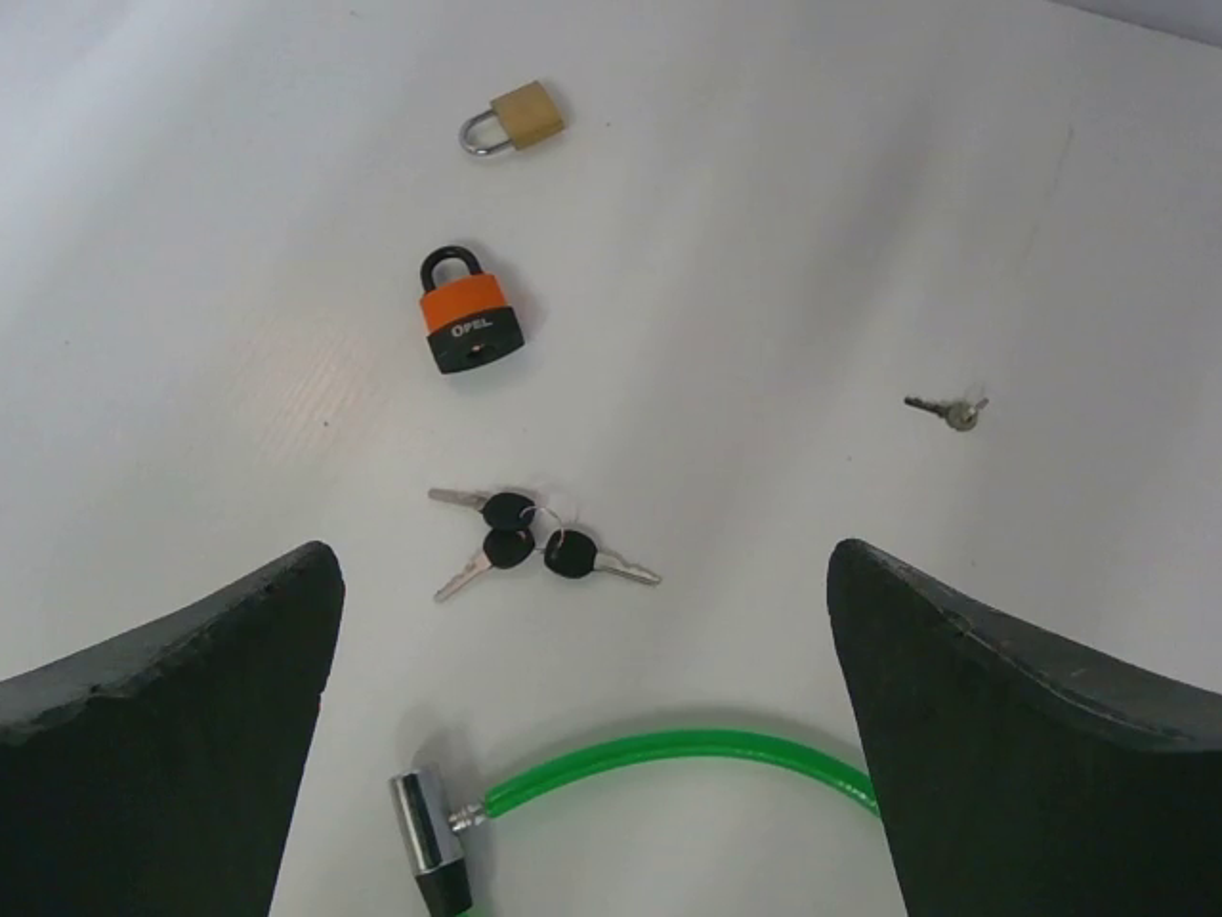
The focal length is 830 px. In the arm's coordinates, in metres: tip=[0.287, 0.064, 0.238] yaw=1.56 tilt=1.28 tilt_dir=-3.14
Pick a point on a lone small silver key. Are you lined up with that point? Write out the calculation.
Lone small silver key: pixel (948, 405)
Where the gripper would land if lowered vertically: (620, 702)
Gap right in the image ≈ 0.165 m
Gap up in the image ≈ 0.138 m
Image right, in the arm's axes = (cos(yaw), sin(yaw)) = (cos(1.56), sin(1.56)) = (0.011, 1.000)
Image up, in the arm's axes = (-sin(yaw), cos(yaw)) = (-1.000, 0.011)
Move = gap right × image right + gap up × image up = 0.165 × (0.011, 1.000) + 0.138 × (-1.000, 0.011) = (-0.136, 0.167) m
Goal = tip + move = (0.287, 0.064) + (-0.136, 0.167) = (0.151, 0.231) m
Length of the move = √((-0.136)² + 0.167²) = 0.215 m
Lined up (within 0.02 m)? 0.215 ≥ 0.02, so no
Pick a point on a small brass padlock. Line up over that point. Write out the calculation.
Small brass padlock: pixel (518, 119)
Where the gripper would land if lowered vertically: (620, 702)
Gap right in the image ≈ -0.049 m
Gap up in the image ≈ 0.319 m
Image right, in the arm's axes = (cos(yaw), sin(yaw)) = (cos(1.56), sin(1.56)) = (0.011, 1.000)
Image up, in the arm's axes = (-sin(yaw), cos(yaw)) = (-1.000, 0.011)
Move = gap right × image right + gap up × image up = -0.049 × (0.011, 1.000) + 0.319 × (-1.000, 0.011) = (-0.320, -0.045) m
Goal = tip + move = (0.287, 0.064) + (-0.320, -0.045) = (-0.033, 0.019) m
Length of the move = √((-0.320)² + (-0.045)²) = 0.323 m
Already lined up (within 0.02 m)? 0.323 ≥ 0.02, so no
